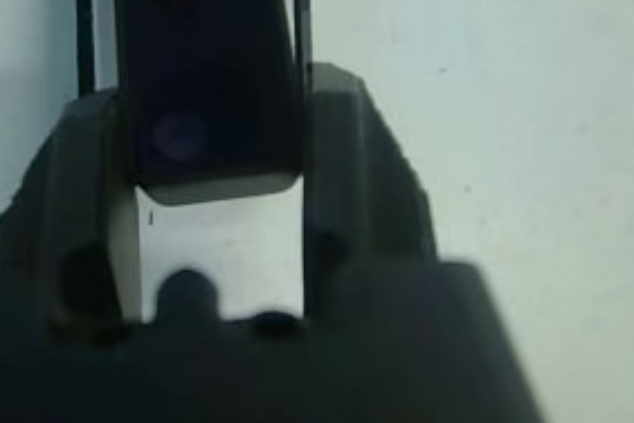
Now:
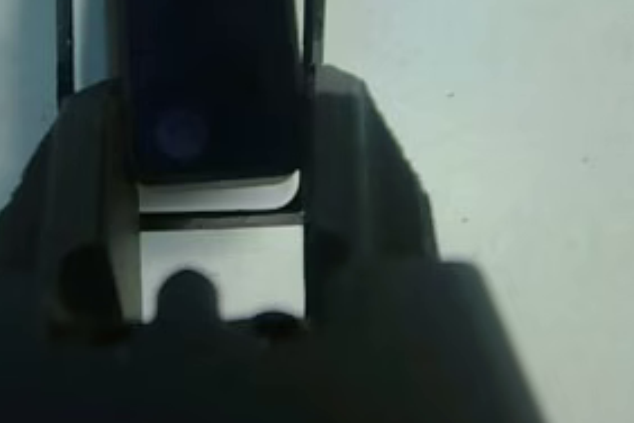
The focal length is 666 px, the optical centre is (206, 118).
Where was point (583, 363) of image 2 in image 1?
[603, 334]
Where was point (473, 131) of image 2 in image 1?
[466, 104]
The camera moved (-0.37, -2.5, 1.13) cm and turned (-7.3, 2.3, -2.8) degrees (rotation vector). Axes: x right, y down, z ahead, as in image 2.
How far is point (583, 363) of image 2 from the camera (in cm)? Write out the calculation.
In image 1: (603, 334)
Lens distortion: small
With the camera's turn undone = (603, 334) rotated by (7.3, -2.3, 2.8) degrees = (547, 257)
Parallax in y = 257 - 363 = -106 px
Pixels from centre = 257 - 118 = 139 px
Depth = (focal length · move down - pixels from centre · move ahead) / parallax = (666 · (-2.5) - 139 · 1.13) / (-106) = (-1665 - 157.07) / (-106) = -1822.07 / (-106) = 17.2 cm
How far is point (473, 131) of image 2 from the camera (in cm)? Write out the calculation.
In image 1: (466, 104)
Lens distortion: small
With the camera's turn undone = (466, 104) rotated by (7.3, -2.3, 2.8) degrees = (440, 31)
Parallax in y = 31 - 131 = -100 px
Pixels from centre = 31 - 118 = -87 px
Depth = (focal length · move down - pixels from centre · move ahead) / parallax = (666 · (-2.5) - (-87) · 1.13) / (-100) = (-1665 - (-98.31)) / (-100) = -1566.69 / (-100) = 15.7 cm
